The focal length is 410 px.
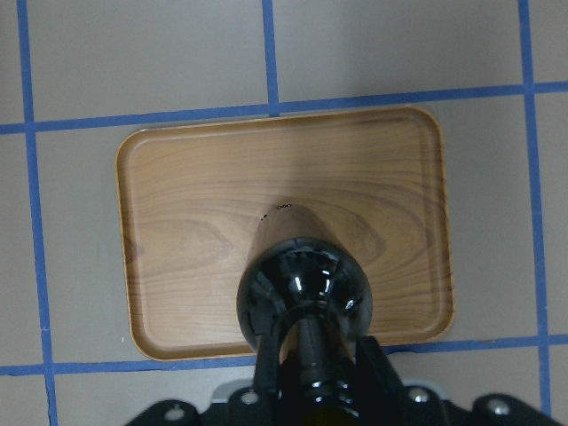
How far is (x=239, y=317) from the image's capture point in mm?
202

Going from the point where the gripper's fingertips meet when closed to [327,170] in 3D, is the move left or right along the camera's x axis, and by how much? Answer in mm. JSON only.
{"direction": "right", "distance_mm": 27}

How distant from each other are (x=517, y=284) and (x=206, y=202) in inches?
12.24

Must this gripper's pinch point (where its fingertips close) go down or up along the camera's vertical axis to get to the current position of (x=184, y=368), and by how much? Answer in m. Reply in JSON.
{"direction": "down", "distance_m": 0.096}

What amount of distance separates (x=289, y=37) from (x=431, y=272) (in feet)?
0.865

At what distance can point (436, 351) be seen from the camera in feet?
1.305

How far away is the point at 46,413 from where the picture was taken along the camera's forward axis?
1.349ft

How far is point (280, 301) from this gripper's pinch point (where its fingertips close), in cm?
3.1

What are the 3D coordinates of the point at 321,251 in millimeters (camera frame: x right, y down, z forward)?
(16, 18, 189)

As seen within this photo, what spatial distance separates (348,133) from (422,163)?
76mm

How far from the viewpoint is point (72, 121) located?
40.3 cm

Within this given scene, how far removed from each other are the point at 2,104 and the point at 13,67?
0.038m

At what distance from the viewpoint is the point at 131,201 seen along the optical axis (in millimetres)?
402

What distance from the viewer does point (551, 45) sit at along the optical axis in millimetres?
388

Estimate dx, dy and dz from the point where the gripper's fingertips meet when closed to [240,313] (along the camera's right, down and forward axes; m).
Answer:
(-0.035, -0.009, 0.040)

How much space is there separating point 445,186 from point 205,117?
0.789 feet

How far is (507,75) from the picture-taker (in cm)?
39.0

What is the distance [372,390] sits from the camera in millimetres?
131

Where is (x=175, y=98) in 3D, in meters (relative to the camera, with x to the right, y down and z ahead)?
(-0.110, -0.111, 0.400)

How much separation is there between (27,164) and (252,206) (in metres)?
0.227

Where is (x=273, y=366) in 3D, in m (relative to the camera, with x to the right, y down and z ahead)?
(-0.005, 0.051, 0.135)

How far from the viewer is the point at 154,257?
0.403 meters
